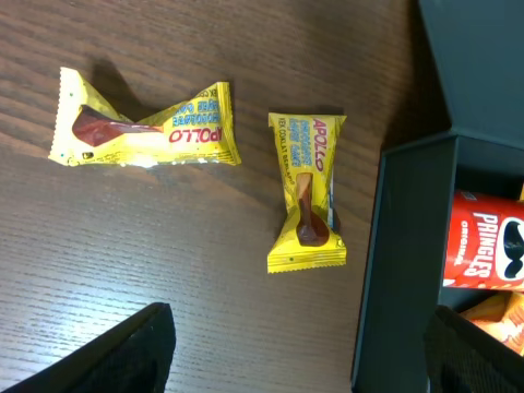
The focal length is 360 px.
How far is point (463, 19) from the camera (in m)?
0.252
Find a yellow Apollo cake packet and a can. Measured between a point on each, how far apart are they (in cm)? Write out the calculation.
Yellow Apollo cake packet: pixel (183, 135), depth ≈ 20.7 cm
Can: pixel (509, 250), depth ≈ 21.2 cm
Difference in the image plane ≈ 20.5 cm
Depth difference = 21.2 − 20.7 = 0.5 cm
Straight-line distance = √(difference in the image plane² + depth difference²) = √(20.5² + 0.5²) = 20.5 cm
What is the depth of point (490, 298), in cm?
27.4
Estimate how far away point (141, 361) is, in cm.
8.1
